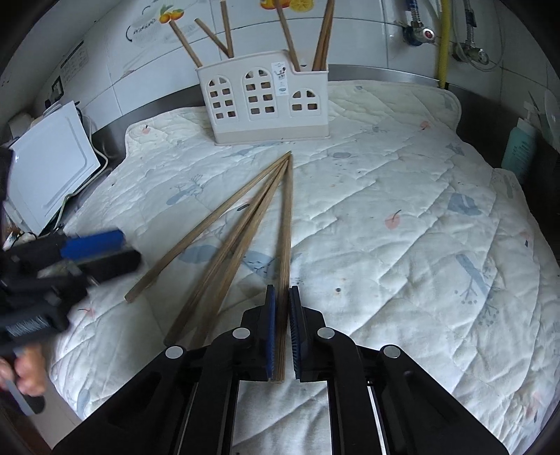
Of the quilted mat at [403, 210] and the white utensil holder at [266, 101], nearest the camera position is the quilted mat.
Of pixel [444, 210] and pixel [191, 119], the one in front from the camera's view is pixel [444, 210].
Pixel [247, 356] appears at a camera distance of 7 centimeters.
